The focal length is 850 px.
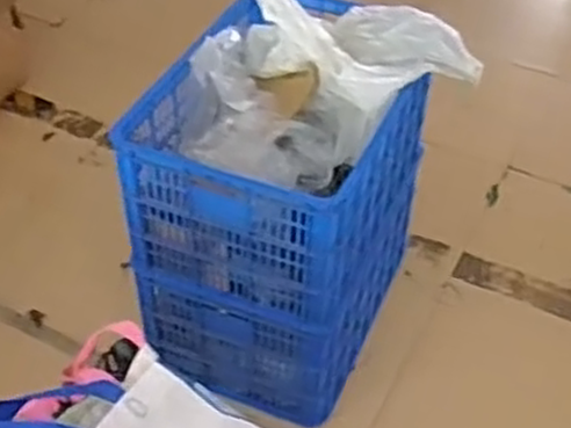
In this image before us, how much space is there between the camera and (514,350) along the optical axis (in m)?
1.69

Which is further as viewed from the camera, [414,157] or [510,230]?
[510,230]

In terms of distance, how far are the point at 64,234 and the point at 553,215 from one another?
1.24m

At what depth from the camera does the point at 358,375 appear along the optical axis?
1.75 m

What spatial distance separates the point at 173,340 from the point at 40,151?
85.8cm

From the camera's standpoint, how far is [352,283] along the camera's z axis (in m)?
1.53

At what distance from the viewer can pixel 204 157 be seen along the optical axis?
4.555 ft

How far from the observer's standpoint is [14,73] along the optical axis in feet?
7.67

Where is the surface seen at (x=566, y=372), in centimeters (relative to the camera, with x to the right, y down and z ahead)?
(54.7, 30.9, 166.2)

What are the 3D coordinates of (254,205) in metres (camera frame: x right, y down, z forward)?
(-0.048, -0.013, 1.337)

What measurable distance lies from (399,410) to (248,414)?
0.29 m

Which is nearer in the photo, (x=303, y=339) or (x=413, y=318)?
(x=303, y=339)

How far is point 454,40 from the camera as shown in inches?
60.66

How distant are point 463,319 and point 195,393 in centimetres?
100.1

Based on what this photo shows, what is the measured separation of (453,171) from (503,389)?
0.70m

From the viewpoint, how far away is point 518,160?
88.75 inches

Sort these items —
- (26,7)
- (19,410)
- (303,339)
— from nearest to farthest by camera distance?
(19,410) < (303,339) < (26,7)

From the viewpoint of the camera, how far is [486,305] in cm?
181.3

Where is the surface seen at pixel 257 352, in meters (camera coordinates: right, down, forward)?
(-0.053, 0.255, 1.580)

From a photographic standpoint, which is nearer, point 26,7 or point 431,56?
point 431,56

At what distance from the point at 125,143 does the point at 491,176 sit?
113.6cm

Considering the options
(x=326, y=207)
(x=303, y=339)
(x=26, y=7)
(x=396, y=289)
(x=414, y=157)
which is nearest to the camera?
(x=326, y=207)

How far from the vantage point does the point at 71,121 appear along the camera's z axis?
228.7 centimetres
